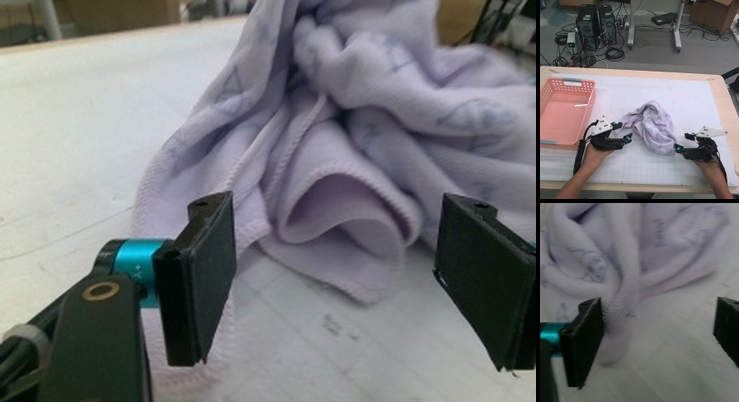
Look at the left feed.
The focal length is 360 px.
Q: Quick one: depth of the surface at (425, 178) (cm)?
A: The surface at (425, 178) has a depth from the camera of 14.8 cm.
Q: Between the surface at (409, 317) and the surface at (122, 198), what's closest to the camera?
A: Of the surface at (409, 317) and the surface at (122, 198), nearest the camera position is the surface at (409, 317).
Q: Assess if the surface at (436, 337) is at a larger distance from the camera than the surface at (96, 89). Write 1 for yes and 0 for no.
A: 0
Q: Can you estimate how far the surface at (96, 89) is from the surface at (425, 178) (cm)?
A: The actual distance between the surface at (425, 178) and the surface at (96, 89) is close to 25.0 cm.
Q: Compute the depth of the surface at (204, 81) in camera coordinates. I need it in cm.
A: The distance from the camera to the surface at (204, 81) is 31.3 cm.
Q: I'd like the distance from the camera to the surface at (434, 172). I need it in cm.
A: Measured from the camera, the surface at (434, 172) is 14.7 cm away.
